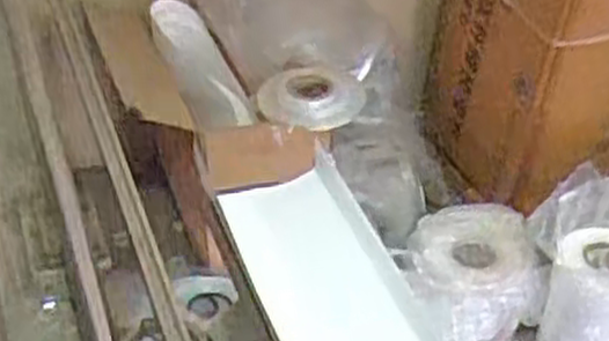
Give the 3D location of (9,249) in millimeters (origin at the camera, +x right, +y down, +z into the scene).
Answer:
(-302, 84, 1024)

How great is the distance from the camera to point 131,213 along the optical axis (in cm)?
122.5

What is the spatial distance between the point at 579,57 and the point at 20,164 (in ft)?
3.94

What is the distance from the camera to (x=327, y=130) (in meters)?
1.91

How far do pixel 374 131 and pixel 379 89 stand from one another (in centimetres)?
11.5

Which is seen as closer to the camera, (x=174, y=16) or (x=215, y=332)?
(x=215, y=332)

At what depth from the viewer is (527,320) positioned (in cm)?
175.1

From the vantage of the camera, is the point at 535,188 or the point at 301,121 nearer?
the point at 301,121

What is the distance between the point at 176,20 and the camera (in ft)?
6.51

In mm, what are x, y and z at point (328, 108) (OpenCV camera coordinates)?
(50, -125, 1886)

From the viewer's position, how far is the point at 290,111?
1.90 metres

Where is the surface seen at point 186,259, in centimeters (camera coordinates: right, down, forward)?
(-24.5, 19.2, 202.6)

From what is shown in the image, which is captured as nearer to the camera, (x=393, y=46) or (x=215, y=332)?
(x=215, y=332)

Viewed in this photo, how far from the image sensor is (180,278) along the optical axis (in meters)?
1.96

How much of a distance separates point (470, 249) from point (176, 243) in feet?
2.04

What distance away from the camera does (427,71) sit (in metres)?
2.21

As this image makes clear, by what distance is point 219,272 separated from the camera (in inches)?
79.72

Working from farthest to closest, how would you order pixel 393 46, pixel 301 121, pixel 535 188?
pixel 535 188 → pixel 393 46 → pixel 301 121

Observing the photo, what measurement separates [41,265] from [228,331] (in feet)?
0.70

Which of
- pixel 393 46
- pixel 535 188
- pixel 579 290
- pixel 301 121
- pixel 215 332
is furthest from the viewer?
pixel 535 188

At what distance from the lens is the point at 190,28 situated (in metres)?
2.01

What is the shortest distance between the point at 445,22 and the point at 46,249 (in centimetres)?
128.7

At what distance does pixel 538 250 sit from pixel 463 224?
0.757 ft
